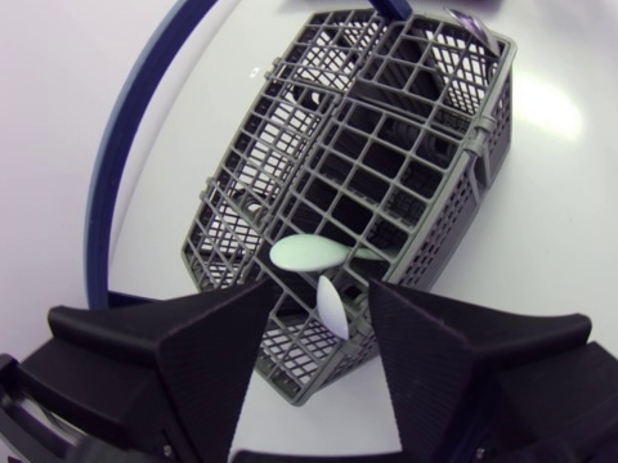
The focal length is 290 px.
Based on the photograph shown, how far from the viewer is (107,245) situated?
93mm

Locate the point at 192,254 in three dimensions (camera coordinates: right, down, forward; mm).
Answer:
(-87, 18, 206)

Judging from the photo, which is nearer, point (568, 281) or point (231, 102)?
point (568, 281)

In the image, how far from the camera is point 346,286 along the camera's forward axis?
0.432ft

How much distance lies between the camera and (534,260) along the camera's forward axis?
0.169 metres

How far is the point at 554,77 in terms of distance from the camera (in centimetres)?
16.0

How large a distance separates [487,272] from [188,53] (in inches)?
27.22

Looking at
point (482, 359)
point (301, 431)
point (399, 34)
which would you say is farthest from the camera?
point (301, 431)

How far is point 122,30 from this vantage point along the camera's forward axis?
1.320 ft

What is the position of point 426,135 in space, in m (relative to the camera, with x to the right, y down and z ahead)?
(0.052, -0.042, 0.117)

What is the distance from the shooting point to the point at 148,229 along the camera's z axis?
0.533 m

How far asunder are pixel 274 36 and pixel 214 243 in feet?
1.243

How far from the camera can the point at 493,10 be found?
193mm

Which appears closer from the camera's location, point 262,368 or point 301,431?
point 262,368

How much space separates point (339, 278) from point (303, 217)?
0.137 feet

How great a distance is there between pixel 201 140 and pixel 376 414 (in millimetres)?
464

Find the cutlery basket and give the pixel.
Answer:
(440, 167)

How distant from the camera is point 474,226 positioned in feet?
0.659
